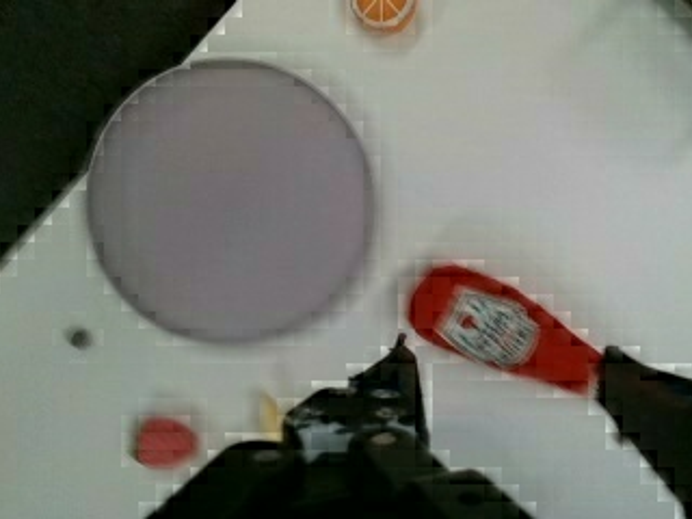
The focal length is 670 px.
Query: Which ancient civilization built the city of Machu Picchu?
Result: Machu Picchu was built by the Inca.
Query: What is the distance between the surface at [331, 48] and the Ketchup seen at [502, 329], measured point to point? Roughly is fine. Don't use digits.
Result: Eleven inches
Query: Does the surface at [323, 50] lie beyond 10 inches of the camera? (Y/N)
Result: Y
Query: Which is at less depth: the surface at [468, 83] or the surface at [37, 98]?
Result: The surface at [468, 83]
Query: Length of the straight line joining the surface at [420, 48] and the surface at [148, 117]? Roughly is fine. Don't use digits.
Result: Ten inches
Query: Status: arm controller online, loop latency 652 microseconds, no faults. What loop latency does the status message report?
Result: The reported loop latency is 652 microseconds.
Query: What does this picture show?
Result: A black gripper is over a white surface with a round greyish-purple plate, a red ketchup bottle, an orange slice and a few other small items.
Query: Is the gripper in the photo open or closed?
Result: The gripper is open.
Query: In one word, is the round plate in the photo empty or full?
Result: Empty
